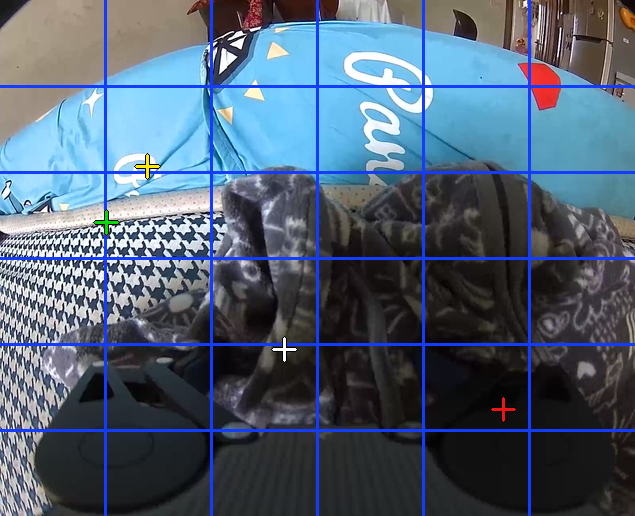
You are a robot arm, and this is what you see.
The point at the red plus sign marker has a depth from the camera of 60 mm.
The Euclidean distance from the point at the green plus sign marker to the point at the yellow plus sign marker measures 89 mm.
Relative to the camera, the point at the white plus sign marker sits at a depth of 94 mm.
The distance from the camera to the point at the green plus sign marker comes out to 289 mm.
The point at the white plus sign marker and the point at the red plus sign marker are 69 mm apart.
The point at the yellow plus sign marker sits 280 mm from the camera.
